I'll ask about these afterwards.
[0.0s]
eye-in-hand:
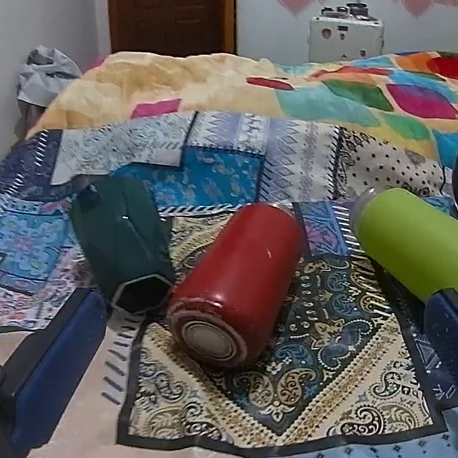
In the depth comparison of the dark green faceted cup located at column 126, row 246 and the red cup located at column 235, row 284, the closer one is the red cup.
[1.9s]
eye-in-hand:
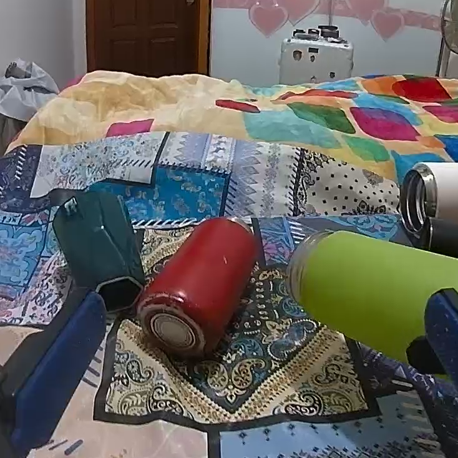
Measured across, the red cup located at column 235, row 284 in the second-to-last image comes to 5.8 cm.
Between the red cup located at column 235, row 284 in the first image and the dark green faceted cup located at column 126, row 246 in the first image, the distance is 8.5 cm.
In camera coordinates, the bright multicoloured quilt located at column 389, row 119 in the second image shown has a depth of 89.1 cm.
